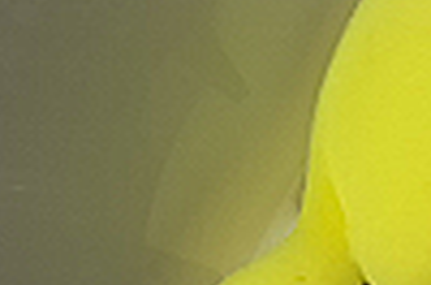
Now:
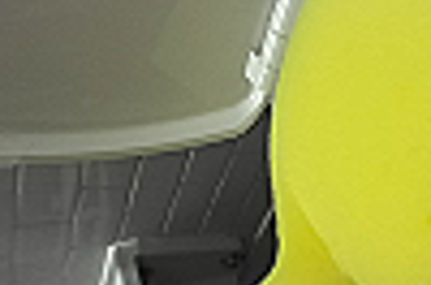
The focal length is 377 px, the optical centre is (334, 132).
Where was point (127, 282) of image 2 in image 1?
out of view
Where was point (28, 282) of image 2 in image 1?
out of view
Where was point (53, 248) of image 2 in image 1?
out of view
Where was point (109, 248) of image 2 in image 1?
out of view
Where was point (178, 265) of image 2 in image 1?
out of view
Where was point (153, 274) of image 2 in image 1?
out of view
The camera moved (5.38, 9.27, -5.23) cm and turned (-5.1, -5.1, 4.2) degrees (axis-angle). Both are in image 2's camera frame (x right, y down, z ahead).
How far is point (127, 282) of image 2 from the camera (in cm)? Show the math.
Same point in image 1: out of view, so can't triangulate
Depth ≈ 73.7 cm
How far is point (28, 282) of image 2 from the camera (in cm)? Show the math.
Same point in image 1: out of view, so can't triangulate
Depth ≈ 74.5 cm
